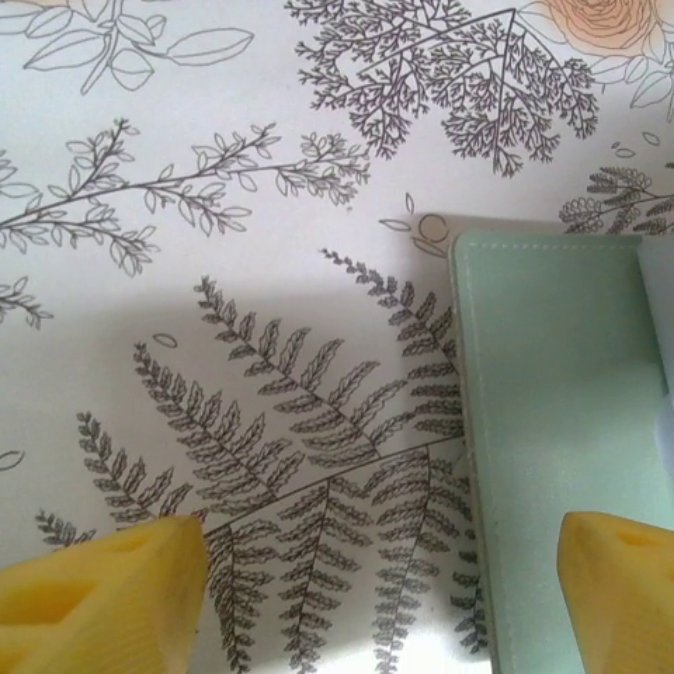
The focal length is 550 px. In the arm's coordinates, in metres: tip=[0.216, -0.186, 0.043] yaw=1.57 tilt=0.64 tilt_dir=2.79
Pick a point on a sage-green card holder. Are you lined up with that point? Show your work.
Sage-green card holder: pixel (563, 386)
Going straight down, the gripper lands at: (350, 509)
Error right in the image ~ 0.049 m
Error up in the image ~ 0.027 m
Image right, in the arm's axes = (cos(yaw), sin(yaw)) = (cos(1.57), sin(1.57)) = (0.001, 1.000)
Image up, in the arm's axes = (-sin(yaw), cos(yaw)) = (-1.000, 0.001)
Move = error right * image right + error up * image up = 0.049 * (0.001, 1.000) + 0.027 * (-1.000, 0.001) = (-0.027, 0.049) m
New position = tip + move = (0.216, -0.186) + (-0.027, 0.049) = (0.189, -0.137) m
Distance to move = sqrt((-0.027)**2 + 0.049**2) = 0.056 m
Lined up (within 0.02 m)? 0.056 >= 0.02, so no
